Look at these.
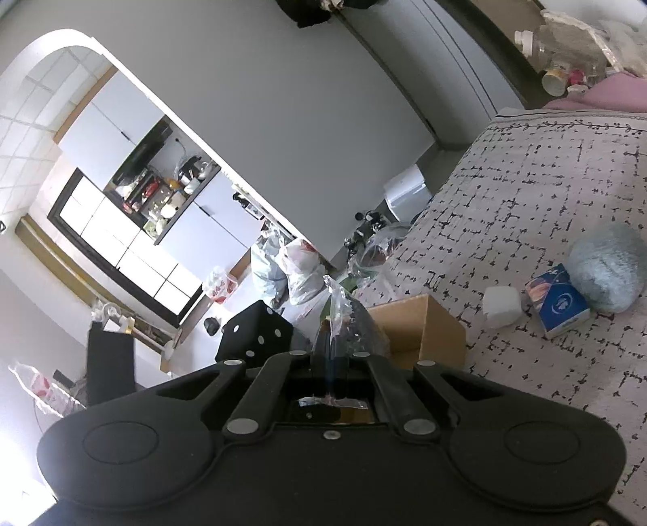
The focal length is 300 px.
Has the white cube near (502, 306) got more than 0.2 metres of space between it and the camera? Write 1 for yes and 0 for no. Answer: 1
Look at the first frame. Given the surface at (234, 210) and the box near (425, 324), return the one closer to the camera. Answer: box near (425, 324)
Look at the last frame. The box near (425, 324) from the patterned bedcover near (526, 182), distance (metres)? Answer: 0.30
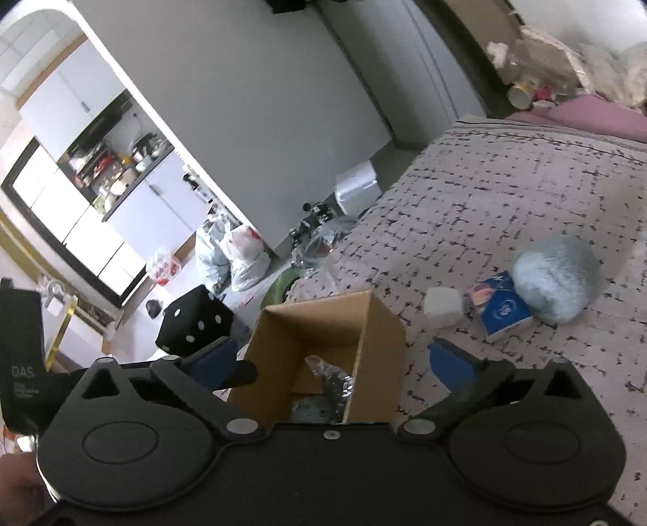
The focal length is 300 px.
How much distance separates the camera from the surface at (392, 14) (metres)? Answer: 0.88
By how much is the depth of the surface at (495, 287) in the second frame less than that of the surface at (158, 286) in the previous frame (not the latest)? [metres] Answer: 2.39
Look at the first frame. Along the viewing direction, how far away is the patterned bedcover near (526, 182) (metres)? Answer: 0.37
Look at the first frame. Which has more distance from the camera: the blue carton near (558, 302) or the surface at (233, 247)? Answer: surface at (233, 247)
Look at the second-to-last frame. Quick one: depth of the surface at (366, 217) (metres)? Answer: 1.37
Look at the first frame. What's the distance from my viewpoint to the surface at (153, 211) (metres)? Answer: 2.34
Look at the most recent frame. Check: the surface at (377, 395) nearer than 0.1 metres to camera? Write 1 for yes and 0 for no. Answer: 0
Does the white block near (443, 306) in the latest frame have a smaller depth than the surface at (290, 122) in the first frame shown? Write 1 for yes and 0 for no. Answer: 1
